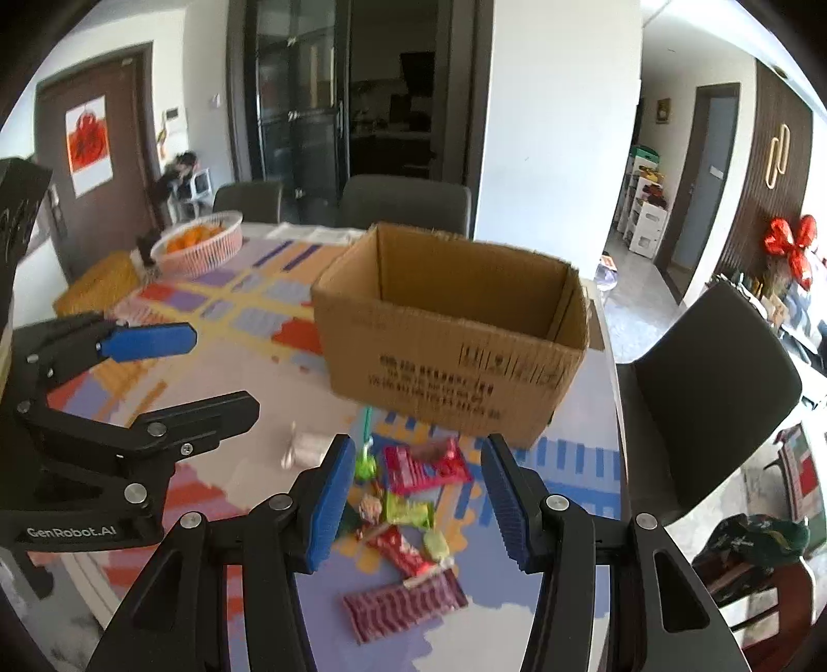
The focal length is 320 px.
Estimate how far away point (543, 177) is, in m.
1.092
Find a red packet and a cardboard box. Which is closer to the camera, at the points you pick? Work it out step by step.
Red packet: at (406, 474), depth ≈ 27.9 cm
Cardboard box: at (460, 334), depth ≈ 23.2 cm
Depths: 23.2 < 27.9
Answer: cardboard box
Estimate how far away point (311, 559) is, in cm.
6.3
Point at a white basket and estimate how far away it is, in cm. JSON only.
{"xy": [190, 262], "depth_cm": 54.8}
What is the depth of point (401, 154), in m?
2.921
